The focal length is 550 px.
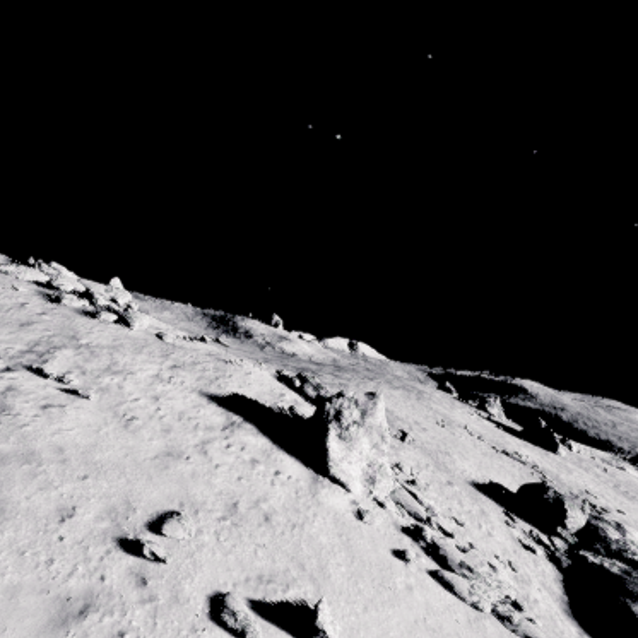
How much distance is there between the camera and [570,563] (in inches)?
894

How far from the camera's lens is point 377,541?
49.6 ft

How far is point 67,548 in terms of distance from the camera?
8.76 m

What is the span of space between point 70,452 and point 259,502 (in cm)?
482

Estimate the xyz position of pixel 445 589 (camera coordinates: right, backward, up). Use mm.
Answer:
(3333, -14609, -7331)

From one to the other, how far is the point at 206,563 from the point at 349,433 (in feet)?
30.4

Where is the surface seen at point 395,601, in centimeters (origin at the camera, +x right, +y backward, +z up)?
(175, -1255, -664)

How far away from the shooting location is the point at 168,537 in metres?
10.4

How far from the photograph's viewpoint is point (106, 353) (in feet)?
61.4

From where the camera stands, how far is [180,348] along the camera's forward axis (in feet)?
76.6

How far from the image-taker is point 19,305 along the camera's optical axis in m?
19.2

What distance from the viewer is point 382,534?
15.8 meters

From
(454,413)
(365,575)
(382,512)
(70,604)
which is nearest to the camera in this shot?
(70,604)

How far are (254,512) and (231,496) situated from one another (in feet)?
2.20

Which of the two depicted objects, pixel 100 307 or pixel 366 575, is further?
pixel 100 307

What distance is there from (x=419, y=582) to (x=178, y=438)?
24.5 ft

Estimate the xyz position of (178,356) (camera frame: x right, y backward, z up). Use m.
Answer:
(-5.77, -21.70, -1.64)

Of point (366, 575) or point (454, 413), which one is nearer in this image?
point (366, 575)

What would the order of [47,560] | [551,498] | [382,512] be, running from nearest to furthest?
[47,560], [382,512], [551,498]

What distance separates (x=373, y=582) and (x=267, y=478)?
4.04 meters

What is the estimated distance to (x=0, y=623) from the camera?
22.1 ft

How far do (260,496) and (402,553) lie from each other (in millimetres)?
4331
